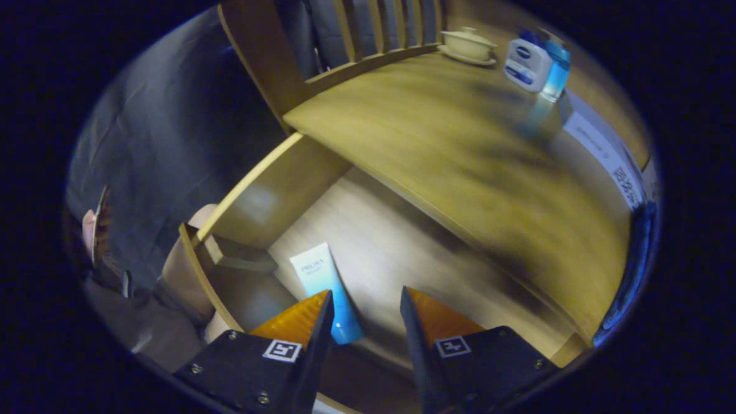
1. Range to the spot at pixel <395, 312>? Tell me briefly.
About 0.190 meters from the camera.
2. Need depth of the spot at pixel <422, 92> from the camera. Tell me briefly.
Somewhere near 0.152 meters.
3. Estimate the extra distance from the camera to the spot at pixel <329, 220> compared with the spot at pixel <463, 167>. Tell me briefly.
Around 0.135 meters, I think.
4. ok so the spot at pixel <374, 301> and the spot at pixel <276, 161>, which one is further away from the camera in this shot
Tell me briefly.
The spot at pixel <374, 301> is further away.
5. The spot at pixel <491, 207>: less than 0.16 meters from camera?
Yes
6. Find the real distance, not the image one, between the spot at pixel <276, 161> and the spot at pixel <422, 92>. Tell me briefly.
About 0.152 meters.
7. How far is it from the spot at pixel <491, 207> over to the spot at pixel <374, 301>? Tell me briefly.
My estimate is 0.167 meters.
